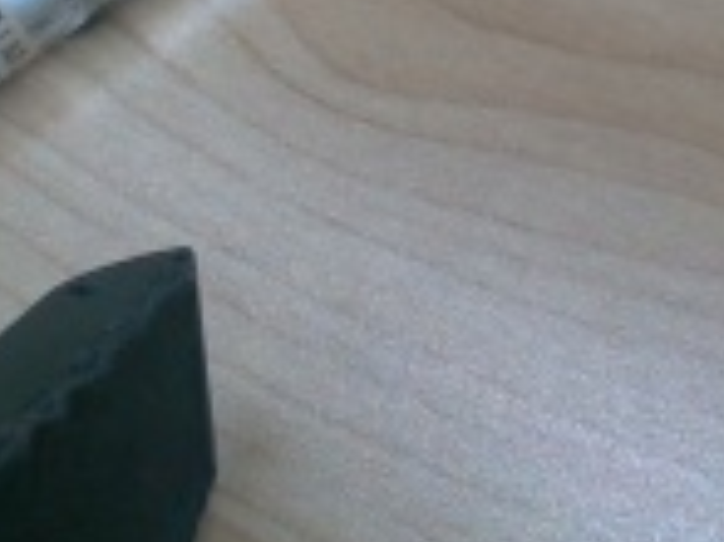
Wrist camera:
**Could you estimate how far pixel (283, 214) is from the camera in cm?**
11.9 cm

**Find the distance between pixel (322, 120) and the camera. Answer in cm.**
12.4 cm

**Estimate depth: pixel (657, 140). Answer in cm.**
11.6 cm

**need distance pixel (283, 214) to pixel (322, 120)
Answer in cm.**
1.3 cm

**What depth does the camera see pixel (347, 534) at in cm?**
10.2 cm

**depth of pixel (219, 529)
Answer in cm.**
10.4 cm

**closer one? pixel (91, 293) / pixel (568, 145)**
pixel (91, 293)

